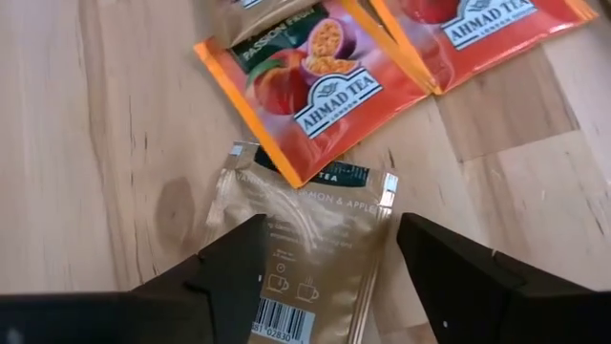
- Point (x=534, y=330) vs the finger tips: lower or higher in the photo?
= Lower
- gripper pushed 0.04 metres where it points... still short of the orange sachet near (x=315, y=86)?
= Nope
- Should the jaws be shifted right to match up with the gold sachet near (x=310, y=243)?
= Nope
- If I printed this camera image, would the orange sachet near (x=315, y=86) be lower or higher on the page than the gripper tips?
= Higher
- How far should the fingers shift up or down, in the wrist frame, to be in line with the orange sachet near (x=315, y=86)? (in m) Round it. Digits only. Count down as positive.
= -0.04
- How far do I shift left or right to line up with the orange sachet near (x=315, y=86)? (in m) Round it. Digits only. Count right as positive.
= -0.01
